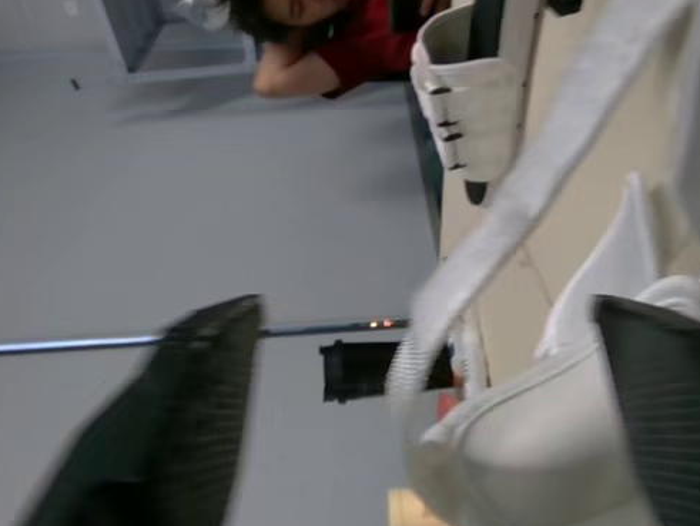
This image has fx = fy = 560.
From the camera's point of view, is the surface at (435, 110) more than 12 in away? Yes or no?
yes

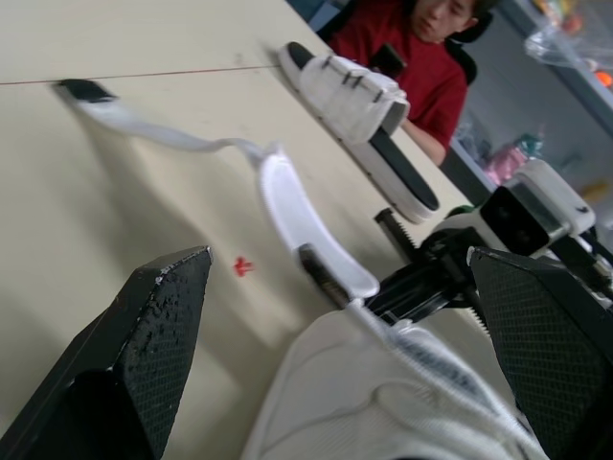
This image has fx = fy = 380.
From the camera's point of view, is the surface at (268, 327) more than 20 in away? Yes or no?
no

